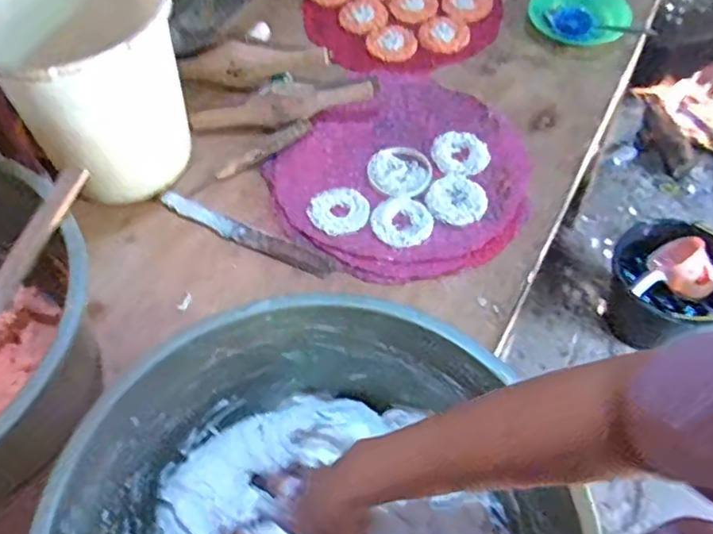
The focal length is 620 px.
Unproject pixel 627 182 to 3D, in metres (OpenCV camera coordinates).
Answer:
(0.879, -0.275, 2.092)

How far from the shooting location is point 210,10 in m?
1.19

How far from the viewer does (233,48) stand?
961mm

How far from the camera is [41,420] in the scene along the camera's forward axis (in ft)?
2.14

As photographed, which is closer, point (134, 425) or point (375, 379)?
point (134, 425)

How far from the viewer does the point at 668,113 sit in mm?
2119

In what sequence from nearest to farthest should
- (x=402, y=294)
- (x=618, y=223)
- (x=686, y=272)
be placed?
(x=402, y=294), (x=686, y=272), (x=618, y=223)

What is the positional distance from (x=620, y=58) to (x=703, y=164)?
4.428 feet

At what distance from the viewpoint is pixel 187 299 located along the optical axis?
0.77 m

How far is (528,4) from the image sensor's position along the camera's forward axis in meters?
1.05

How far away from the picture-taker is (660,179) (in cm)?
211.3

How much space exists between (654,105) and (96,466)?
6.928 feet

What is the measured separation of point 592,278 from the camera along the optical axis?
1.89 m

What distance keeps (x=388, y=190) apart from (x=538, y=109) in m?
0.28

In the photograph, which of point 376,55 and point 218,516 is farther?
point 376,55

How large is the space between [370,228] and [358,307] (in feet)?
0.88

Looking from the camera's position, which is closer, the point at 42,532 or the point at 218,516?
the point at 42,532

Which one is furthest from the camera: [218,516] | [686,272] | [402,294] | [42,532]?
[686,272]

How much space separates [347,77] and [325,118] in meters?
0.07

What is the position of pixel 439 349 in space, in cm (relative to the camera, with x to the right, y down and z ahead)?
(7.3, 7.5, 56.4)

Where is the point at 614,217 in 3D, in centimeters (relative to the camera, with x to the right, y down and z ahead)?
(79.5, -15.0, 197.8)

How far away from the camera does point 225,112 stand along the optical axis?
0.91m

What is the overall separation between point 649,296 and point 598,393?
4.654 ft
